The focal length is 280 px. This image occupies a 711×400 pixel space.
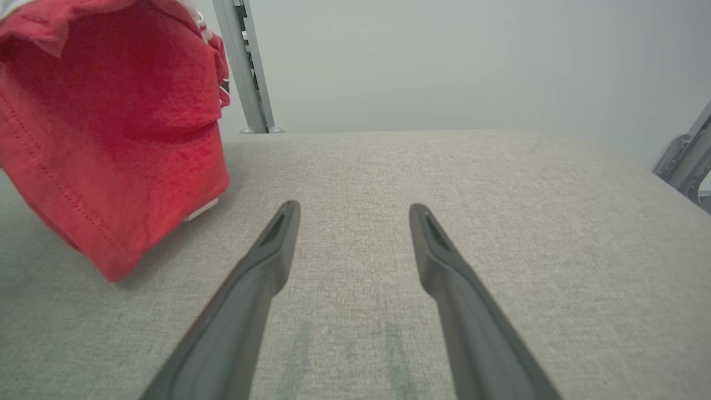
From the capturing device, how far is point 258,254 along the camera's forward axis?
8.0 cm

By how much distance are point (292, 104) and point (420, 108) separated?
282 millimetres

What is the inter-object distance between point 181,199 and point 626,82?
798 mm

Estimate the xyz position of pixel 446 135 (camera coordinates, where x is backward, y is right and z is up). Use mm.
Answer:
(-356, 116, 83)

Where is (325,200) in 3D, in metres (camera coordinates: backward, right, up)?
(-0.238, -0.026, 0.000)

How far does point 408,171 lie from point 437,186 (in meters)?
0.035

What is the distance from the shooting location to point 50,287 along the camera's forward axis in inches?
6.93

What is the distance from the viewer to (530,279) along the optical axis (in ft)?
0.574

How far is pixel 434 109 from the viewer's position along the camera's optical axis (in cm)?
60.6

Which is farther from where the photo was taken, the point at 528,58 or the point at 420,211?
the point at 528,58

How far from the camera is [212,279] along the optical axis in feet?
0.584

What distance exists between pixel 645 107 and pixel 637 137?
0.236ft

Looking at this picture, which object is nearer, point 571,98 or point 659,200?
point 659,200

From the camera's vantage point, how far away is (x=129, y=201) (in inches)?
6.40

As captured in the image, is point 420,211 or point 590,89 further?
point 590,89

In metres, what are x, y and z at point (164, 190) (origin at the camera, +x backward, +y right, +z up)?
(-0.177, -0.123, 0.007)

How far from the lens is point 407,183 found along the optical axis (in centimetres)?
25.7

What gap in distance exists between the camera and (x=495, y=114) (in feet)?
1.977

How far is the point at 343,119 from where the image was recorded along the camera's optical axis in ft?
2.079

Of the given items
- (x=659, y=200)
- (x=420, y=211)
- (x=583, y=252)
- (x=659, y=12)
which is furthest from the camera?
(x=659, y=12)

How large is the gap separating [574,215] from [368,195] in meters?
0.169

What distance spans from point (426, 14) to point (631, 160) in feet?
1.314

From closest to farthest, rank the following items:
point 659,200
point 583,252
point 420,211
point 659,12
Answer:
point 420,211 → point 583,252 → point 659,200 → point 659,12
